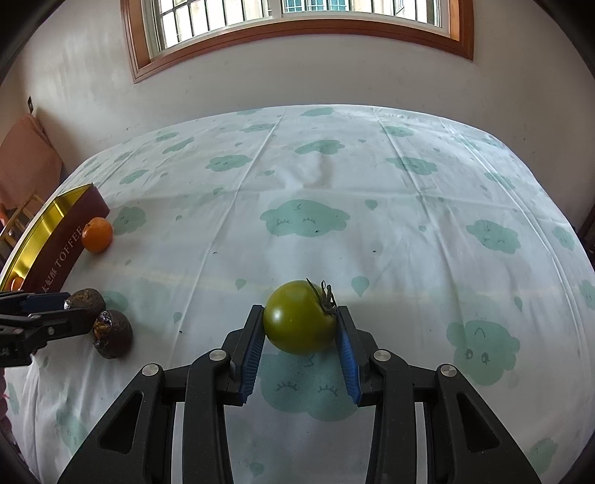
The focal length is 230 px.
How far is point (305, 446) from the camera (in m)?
0.08
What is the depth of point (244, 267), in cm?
15.7
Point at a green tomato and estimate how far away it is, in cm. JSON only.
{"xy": [299, 317], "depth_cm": 9.8}
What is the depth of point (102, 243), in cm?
17.7
